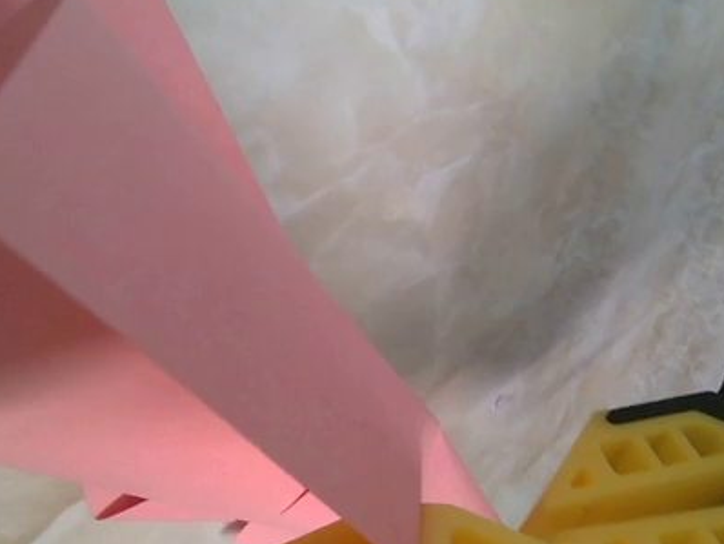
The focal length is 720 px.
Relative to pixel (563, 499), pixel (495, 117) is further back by 23 millimeters.
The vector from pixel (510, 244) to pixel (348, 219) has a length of 73 millimeters.
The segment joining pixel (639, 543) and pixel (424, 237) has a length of 80 millimeters.
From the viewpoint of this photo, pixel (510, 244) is 201 millimeters away.
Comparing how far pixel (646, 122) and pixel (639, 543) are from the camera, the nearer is pixel (639, 543).
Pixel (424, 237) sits 167 millimeters from the camera.
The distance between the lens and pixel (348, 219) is 144 millimeters.
